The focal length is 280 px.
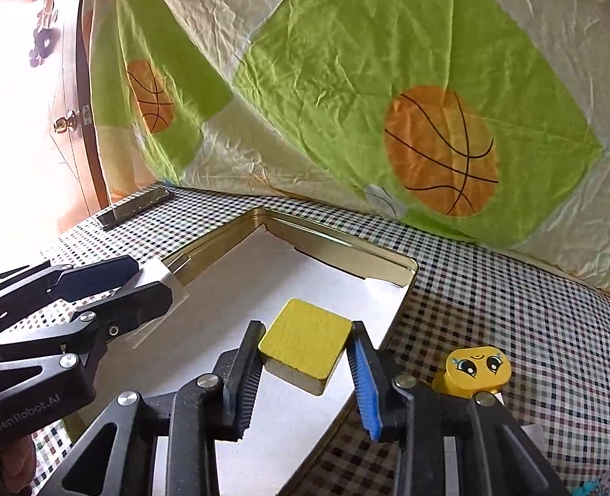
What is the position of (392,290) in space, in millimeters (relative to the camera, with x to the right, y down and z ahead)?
(86, 41, 256)

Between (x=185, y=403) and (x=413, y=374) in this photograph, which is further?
(x=413, y=374)

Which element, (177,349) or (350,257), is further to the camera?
(350,257)

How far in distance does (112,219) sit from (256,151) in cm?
28.6

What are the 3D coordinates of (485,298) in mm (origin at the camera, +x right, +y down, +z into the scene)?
(208, 56, 263)

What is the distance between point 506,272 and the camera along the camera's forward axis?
0.986 feet

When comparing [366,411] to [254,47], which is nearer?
[366,411]

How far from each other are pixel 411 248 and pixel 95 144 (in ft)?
2.53

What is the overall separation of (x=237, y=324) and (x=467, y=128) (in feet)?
1.07

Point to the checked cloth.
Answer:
(524, 308)

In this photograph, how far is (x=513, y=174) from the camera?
0.839 ft

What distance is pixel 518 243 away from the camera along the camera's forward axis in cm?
29.5

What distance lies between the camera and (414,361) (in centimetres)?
20.4

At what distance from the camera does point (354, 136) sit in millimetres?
327

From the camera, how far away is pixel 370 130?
0.31 m

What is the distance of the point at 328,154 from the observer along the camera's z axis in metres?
0.37

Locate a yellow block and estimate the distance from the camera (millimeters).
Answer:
(304, 342), 100 millimeters

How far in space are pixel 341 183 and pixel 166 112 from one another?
0.35m

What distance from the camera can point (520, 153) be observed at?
0.24 m

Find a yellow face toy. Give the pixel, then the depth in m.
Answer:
[474,370], 0.158 m
